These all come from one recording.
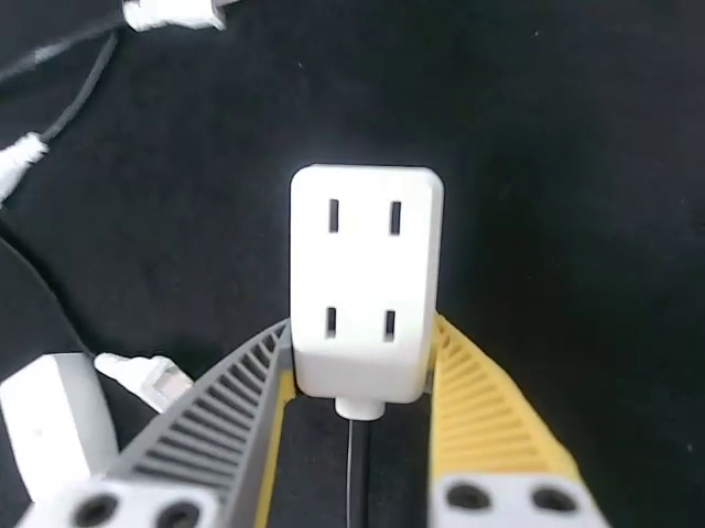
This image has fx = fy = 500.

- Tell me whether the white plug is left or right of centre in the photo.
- Left.
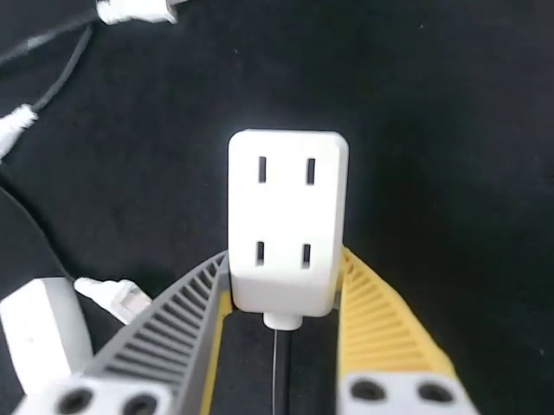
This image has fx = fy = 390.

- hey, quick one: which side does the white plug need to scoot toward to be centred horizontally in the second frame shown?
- Right.
